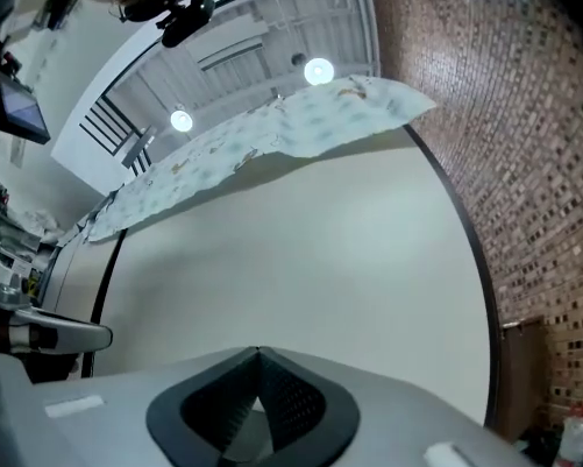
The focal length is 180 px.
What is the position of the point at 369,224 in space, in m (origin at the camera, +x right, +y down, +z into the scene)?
(0.104, -0.014, 0.234)

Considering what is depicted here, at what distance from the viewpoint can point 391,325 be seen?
0.165m

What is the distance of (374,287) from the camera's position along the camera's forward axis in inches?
7.54

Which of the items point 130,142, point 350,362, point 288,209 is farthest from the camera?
point 130,142

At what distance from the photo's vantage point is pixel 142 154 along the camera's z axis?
2.476 metres

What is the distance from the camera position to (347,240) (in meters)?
0.231

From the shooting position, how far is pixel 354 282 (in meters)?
0.201

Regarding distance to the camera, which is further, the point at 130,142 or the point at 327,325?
the point at 130,142

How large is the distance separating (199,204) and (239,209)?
13.4cm

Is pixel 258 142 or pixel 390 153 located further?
pixel 258 142

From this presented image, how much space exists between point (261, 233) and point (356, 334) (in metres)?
0.196

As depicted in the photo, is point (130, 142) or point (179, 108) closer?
point (130, 142)

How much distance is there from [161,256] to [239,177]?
26.1 centimetres

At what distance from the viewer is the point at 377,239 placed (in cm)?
22.0

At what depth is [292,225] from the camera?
26.9 centimetres

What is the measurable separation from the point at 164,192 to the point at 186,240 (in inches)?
10.63

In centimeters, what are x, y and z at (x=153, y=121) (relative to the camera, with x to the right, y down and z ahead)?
(-287.8, -259.2, 284.3)

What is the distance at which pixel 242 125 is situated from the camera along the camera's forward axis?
52.6 centimetres

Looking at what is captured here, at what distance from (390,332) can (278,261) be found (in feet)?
0.533

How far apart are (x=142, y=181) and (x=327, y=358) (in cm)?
97.5

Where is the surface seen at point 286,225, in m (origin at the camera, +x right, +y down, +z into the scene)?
(-0.007, -0.013, 0.272)

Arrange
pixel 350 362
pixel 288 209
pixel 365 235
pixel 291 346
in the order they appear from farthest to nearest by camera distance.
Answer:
pixel 288 209 → pixel 365 235 → pixel 291 346 → pixel 350 362

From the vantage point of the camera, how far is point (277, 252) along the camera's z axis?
0.252 m
